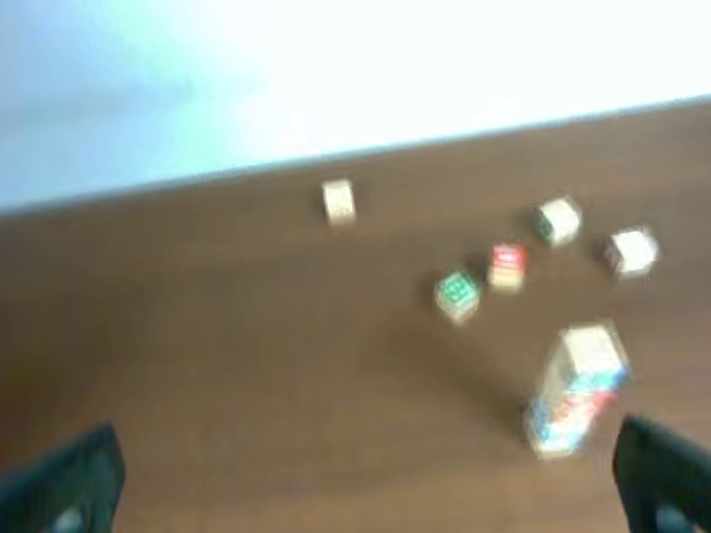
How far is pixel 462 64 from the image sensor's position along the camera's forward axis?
0.592 m

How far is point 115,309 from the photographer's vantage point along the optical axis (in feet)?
1.801

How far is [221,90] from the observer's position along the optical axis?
0.584 metres

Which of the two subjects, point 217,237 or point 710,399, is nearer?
point 710,399

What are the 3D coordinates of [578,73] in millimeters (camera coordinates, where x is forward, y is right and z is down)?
(620, 281, -243)

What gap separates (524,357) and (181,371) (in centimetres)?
32.8

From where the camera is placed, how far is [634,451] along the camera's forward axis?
87 mm

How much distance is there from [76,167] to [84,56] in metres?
0.159

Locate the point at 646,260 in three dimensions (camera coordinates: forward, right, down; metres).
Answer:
(0.493, 0.293, -0.006)

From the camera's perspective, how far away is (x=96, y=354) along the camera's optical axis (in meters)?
0.518

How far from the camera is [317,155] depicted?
2.177 ft

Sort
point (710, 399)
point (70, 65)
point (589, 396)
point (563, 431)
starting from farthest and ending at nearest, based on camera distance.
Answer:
point (70, 65), point (710, 399), point (563, 431), point (589, 396)

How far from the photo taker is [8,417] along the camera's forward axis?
0.486m

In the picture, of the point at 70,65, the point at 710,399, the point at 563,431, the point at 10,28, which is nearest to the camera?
the point at 563,431

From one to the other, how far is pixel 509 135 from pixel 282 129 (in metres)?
0.291

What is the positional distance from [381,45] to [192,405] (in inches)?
16.88

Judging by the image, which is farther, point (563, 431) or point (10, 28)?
point (10, 28)

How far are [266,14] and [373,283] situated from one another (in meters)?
0.300

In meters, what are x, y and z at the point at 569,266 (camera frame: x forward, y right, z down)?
(0.513, 0.222, 0.000)

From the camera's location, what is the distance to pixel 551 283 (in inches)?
19.78

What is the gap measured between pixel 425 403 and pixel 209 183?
400 mm

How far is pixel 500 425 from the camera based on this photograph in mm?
425
